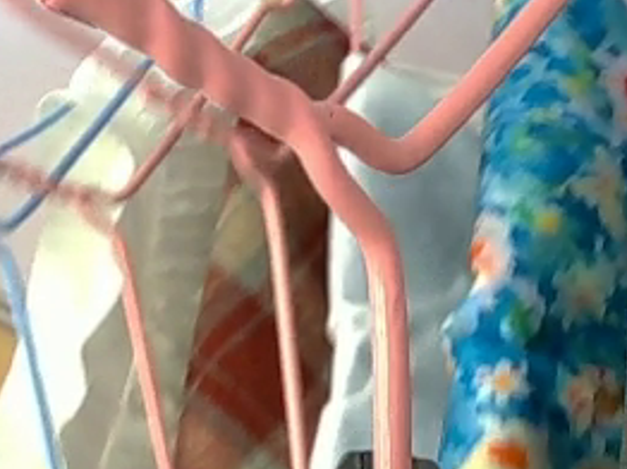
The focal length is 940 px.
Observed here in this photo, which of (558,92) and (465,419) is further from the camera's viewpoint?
(558,92)

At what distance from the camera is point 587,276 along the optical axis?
0.34 m

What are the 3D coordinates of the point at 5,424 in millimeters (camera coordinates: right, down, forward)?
(-134, 84, 417)

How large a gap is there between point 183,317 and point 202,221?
0.156 ft

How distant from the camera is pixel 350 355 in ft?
1.24

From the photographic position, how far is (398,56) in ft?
2.48

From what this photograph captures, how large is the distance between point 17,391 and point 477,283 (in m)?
0.22

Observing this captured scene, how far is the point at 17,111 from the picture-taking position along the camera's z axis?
2.840 feet

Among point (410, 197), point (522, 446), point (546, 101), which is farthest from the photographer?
point (410, 197)

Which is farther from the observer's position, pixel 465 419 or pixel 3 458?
pixel 3 458

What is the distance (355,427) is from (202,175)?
16.4cm

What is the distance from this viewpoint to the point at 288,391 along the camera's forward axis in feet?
1.35

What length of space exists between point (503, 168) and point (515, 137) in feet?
0.05

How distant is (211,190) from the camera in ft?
1.51

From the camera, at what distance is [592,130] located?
0.37 m

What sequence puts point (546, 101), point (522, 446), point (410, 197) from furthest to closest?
1. point (410, 197)
2. point (546, 101)
3. point (522, 446)

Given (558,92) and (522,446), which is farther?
(558,92)

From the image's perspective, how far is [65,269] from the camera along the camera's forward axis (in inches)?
17.09

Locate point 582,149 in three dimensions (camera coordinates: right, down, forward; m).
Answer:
(0.105, -0.033, 0.361)

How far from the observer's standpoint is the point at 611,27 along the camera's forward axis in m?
0.39

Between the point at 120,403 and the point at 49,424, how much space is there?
0.04 m

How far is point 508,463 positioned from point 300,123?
7.92 inches

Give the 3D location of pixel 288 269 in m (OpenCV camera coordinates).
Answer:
(-0.011, 0.017, 0.444)
